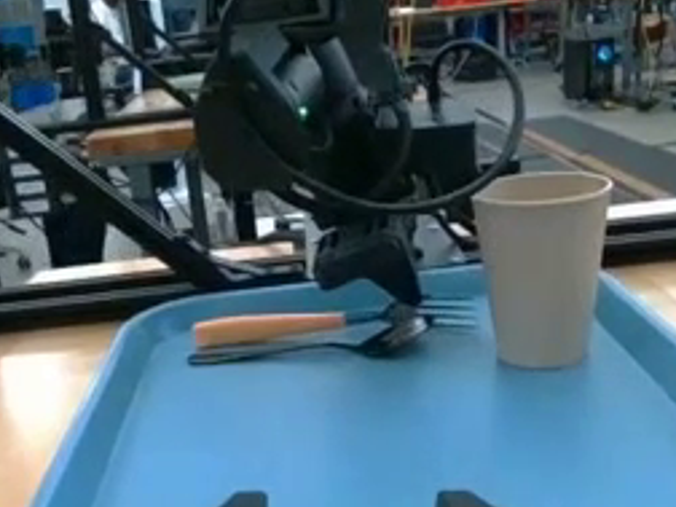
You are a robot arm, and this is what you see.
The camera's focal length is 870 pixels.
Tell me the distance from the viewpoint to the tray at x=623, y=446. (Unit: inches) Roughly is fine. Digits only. 17
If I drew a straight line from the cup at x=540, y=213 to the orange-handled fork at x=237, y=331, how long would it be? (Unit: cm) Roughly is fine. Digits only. 22
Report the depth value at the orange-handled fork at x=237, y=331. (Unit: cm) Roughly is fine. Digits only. 61
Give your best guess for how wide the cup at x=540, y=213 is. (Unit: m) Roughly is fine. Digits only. 0.06
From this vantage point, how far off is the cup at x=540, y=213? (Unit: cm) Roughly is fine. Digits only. 48
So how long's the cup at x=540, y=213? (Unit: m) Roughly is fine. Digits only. 0.12
